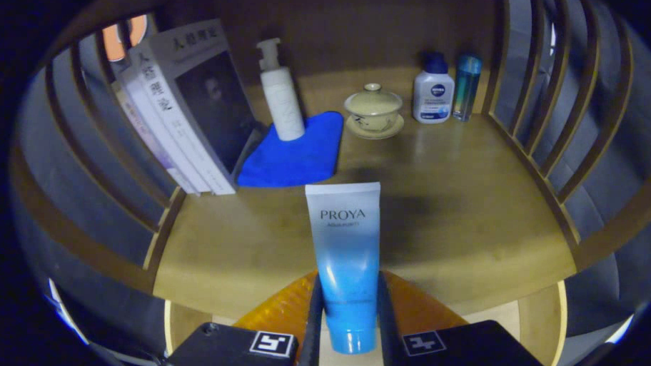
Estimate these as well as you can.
From the lidded cup at (374, 110), how far is the tube at (345, 258)?
roughly 229 mm

From the cloth lean books at (190, 108), how far is the countertop at (462, 222)?
roughly 330 mm

From the spot at pixel (257, 327), how far is the pump bottle at (281, 95)?
roughly 316 mm

From the spot at pixel (416, 56), how far is the spot at pixel (165, 150)?
roughly 387 mm

From the spot at pixel (280, 81), how far is the spot at pixel (299, 170)?
roughly 149 mm

From the spot at pixel (442, 287), how far is the spot at pixel (360, 257)?
roughly 112 mm

What depth does the camera see the spot at pixel (165, 150) at?
roughly 249 mm

Depth reading at the tube at (345, 258)?
roughly 120 mm

